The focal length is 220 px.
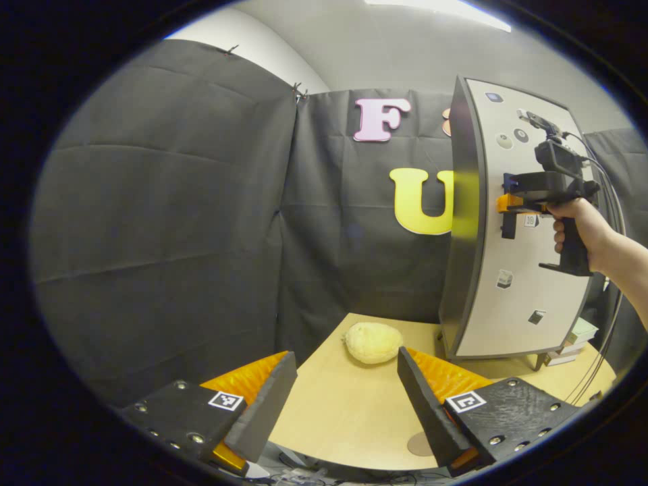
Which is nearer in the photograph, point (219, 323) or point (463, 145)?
point (463, 145)

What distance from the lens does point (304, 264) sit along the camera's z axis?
1.027 m

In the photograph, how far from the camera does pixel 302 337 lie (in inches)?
42.20

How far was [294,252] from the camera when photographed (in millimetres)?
1033

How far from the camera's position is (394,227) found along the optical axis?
2.799 ft

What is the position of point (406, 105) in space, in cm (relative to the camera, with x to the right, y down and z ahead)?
(41.0, -84.2, 87.2)

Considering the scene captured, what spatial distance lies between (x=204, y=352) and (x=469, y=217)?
39.96 inches

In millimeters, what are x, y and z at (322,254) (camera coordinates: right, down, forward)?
(-5, 58, 984)

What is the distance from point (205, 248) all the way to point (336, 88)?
2.838 meters

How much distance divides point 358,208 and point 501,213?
641mm

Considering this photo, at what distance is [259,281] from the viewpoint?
2.968ft

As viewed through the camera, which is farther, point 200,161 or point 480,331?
point 200,161

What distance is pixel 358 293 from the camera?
948mm

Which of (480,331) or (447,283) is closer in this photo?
(480,331)

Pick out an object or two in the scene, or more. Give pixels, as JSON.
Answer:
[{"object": "coaster", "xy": [420, 443]}]

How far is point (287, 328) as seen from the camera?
3.432 ft

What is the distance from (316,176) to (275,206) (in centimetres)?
25.1

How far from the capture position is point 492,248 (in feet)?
1.078
